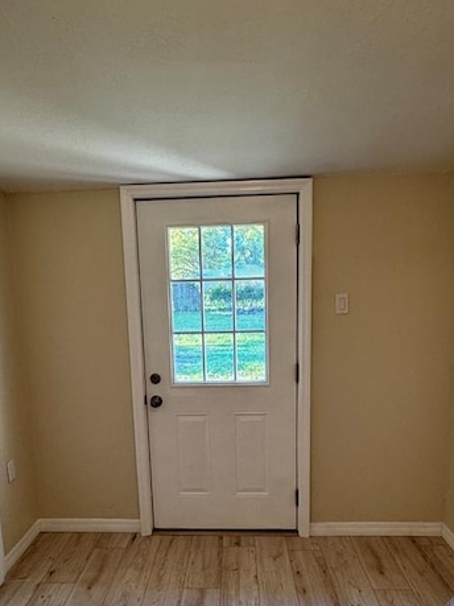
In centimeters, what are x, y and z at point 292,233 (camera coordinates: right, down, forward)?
(35, -34, 235)

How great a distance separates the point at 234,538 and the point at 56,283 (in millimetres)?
1814

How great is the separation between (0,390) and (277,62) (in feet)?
6.44

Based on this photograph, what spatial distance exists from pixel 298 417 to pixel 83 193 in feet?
5.70

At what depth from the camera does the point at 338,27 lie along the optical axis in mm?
1353

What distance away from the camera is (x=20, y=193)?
2.41m

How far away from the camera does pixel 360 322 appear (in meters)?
2.34

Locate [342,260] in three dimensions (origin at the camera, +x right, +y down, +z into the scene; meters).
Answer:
(0.62, -0.20, 2.34)

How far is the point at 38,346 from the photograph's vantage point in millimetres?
2408

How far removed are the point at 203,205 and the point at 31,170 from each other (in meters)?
0.88

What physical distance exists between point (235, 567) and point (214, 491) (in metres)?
0.44

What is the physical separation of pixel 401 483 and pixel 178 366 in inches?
57.6

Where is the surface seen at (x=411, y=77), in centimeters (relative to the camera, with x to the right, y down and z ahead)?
(63, -74, 159)

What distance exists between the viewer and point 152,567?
201cm

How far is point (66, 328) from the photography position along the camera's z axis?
240 cm

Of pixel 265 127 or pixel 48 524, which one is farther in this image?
pixel 48 524

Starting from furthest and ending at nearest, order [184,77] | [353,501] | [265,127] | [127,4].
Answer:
[353,501], [265,127], [184,77], [127,4]

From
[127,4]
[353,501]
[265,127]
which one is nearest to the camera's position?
[127,4]

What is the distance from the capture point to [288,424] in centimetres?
233

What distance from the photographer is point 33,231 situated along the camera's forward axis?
2407 millimetres

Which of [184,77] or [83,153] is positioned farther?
[83,153]

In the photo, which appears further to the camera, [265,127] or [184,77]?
[265,127]

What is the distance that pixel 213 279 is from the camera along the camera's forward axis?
2.35m
